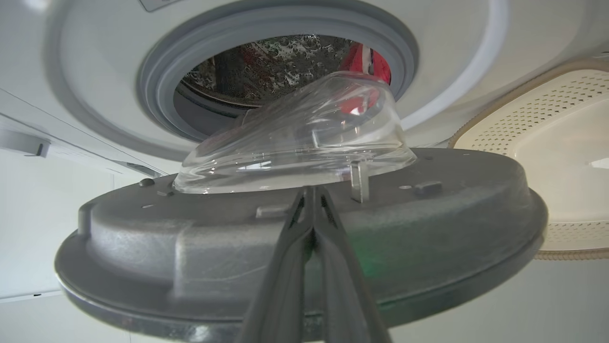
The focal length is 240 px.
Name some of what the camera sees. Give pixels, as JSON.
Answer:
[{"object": "bright red fabric clothes", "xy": [366, 60]}, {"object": "perforated steel drum", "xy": [247, 66]}]

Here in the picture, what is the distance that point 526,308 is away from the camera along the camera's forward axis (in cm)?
37.4
